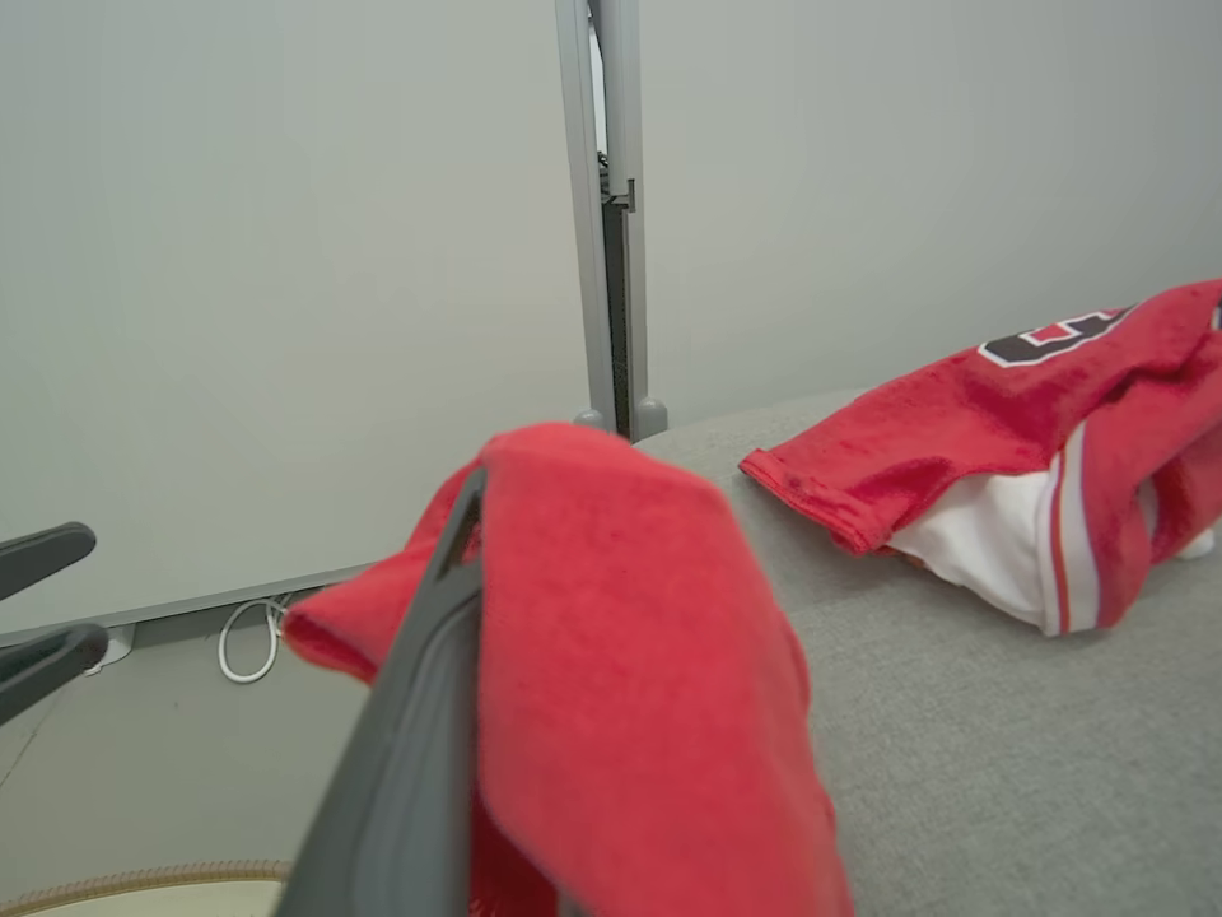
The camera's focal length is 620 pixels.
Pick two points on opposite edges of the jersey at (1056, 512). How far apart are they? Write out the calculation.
True size ≈ 13.3 cm
Edge pixels: (983, 343), (1105, 626)
Size in pixels = √((1105 - 983)² + (626 - 343)²) = 308 px
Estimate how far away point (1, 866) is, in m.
0.592
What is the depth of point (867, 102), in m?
0.646
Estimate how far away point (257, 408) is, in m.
0.705
